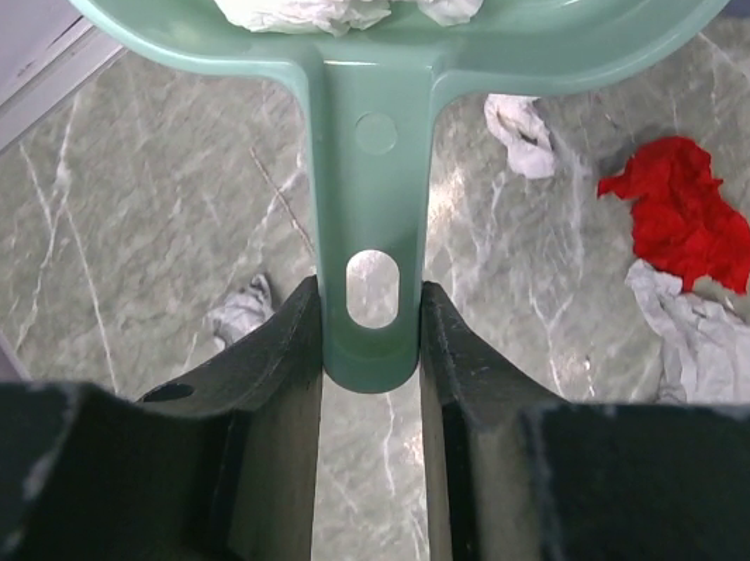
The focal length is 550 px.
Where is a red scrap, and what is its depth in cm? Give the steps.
Pixel: (691, 234)
Edge pixels: (638, 151), (725, 285)
Size in the image = √((725 − 638)² + (285 − 151)²) = 160 px
True size ≈ 10.2 cm
Distance from the camera = focal length × true size ÷ size in the image = 550 × 10.2 ÷ 160 = 35.1 cm
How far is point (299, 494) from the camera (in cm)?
9.5
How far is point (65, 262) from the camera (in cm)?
44.9
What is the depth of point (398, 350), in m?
0.137
